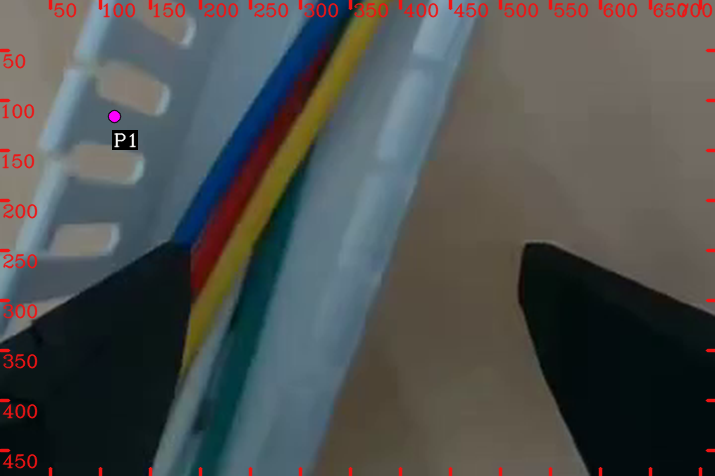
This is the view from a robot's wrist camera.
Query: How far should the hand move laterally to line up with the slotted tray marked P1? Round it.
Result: It comes to 5cm to the left.
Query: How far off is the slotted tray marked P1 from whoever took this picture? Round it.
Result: Estimated at 12cm.
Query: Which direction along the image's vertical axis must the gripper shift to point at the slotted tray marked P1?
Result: Move up in the image.
